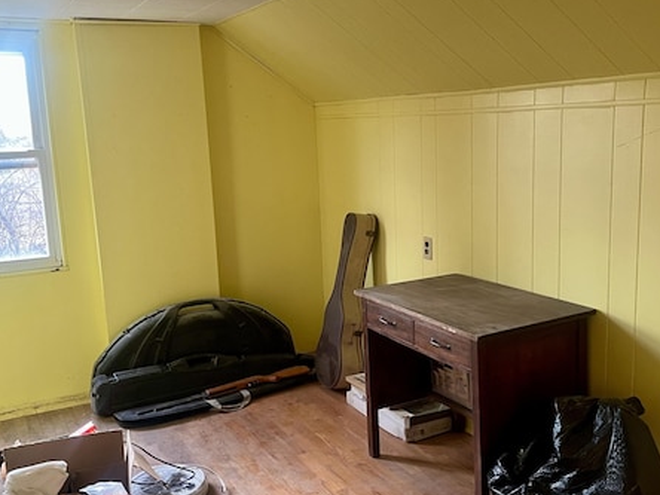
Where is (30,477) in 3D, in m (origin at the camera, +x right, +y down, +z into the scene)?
(-0.90, 0.69, 2.18)

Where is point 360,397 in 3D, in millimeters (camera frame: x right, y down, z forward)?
(159, 780, 3728)

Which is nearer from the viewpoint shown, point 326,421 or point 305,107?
point 326,421

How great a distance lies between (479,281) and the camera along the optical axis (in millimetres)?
3190

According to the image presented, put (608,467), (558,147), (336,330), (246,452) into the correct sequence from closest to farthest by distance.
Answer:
(608,467), (558,147), (246,452), (336,330)

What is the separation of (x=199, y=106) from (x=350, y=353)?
1.65 metres

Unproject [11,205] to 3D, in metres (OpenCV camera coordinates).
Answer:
(-1.70, -0.22, 3.92)

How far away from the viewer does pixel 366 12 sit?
3.03 m

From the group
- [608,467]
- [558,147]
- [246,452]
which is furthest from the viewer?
[246,452]

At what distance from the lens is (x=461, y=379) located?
10.9 feet

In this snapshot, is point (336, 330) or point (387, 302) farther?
point (336, 330)

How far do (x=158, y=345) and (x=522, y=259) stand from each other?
2.12m

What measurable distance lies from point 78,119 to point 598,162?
109 inches

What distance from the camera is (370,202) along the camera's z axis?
4.10 m

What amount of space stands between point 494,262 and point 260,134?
6.25 feet

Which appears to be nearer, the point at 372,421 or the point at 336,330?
the point at 372,421

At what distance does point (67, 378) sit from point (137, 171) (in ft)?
4.09

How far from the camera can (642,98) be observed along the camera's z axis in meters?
2.36

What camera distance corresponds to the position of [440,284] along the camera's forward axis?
317 cm

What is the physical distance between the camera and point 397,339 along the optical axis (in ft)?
9.53

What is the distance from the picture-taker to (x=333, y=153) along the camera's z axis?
14.6ft

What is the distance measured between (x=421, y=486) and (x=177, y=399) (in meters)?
1.58

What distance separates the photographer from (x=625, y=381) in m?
2.52
